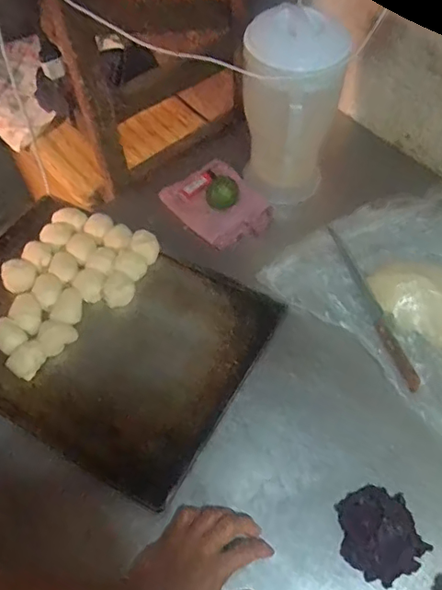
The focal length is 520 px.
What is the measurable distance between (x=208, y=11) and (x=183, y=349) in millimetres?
625

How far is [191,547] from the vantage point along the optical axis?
22.42 inches

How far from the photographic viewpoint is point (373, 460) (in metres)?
0.680

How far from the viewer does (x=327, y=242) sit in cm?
81.1

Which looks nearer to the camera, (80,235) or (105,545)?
(105,545)

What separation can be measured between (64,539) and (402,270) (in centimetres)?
56.9

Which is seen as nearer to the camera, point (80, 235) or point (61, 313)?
point (61, 313)

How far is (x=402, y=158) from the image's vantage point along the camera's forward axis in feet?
3.266

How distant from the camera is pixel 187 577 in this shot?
544mm

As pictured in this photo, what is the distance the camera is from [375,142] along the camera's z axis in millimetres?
1006

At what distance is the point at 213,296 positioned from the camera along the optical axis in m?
0.780

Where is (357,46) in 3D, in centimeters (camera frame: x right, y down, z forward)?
(24.1, -43.7, 92.2)

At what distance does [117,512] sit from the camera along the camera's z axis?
1.999 feet

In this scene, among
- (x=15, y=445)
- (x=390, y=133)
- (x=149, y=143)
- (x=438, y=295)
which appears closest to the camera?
(x=15, y=445)

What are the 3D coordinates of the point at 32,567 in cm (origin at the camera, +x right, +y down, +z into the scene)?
(-20.0, 28.9, 55.6)

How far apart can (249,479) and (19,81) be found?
131.9cm

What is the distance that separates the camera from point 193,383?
70.6 cm

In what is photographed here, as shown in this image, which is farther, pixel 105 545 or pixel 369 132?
pixel 369 132

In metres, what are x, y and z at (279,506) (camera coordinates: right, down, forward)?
(0.070, 0.251, 0.621)

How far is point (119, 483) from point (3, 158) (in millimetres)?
1642

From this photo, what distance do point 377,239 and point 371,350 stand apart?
0.635 ft

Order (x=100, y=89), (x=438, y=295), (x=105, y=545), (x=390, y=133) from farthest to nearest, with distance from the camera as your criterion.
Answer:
(x=390, y=133) → (x=100, y=89) → (x=438, y=295) → (x=105, y=545)

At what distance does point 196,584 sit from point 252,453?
0.540 feet
